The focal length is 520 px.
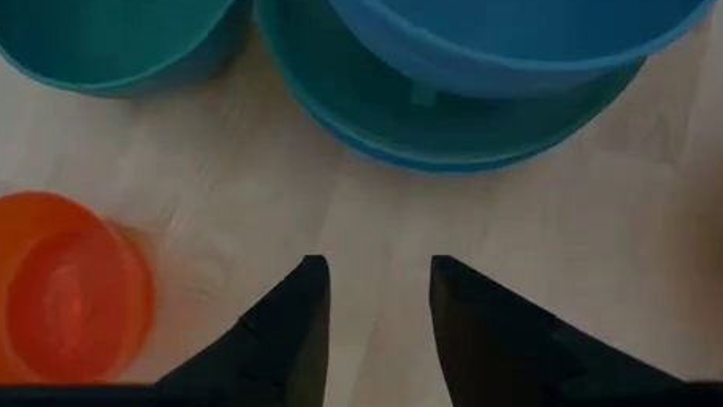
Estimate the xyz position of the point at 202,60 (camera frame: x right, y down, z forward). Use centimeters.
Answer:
(-7.9, -7.0, 24.7)

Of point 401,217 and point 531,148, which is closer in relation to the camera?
point 531,148

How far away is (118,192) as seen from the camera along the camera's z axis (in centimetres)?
29.9

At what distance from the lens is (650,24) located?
18.1cm

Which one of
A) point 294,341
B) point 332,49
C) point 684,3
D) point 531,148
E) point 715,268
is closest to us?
point 294,341

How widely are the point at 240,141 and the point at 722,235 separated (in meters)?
0.265

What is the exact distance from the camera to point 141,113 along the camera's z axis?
1.001ft

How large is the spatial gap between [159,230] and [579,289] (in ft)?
0.766

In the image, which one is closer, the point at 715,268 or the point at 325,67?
the point at 325,67

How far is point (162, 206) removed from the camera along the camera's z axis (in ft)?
0.969

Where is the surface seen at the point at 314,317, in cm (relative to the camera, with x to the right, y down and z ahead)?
(-0.7, 1.7, 7.9)

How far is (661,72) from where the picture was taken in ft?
0.942

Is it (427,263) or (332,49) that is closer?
(332,49)

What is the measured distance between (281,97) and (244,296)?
11.7cm

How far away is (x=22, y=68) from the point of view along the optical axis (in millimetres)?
240

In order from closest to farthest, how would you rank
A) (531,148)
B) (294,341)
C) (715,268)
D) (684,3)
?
(294,341) < (684,3) < (531,148) < (715,268)

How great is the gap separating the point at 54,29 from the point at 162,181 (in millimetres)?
105

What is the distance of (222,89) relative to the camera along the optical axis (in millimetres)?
304

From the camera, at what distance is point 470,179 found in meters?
0.285

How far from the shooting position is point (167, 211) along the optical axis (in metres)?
0.295

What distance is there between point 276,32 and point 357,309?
148mm

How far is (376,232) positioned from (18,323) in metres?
0.214

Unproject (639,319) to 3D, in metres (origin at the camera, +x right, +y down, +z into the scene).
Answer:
(0.142, 0.059, 0.269)
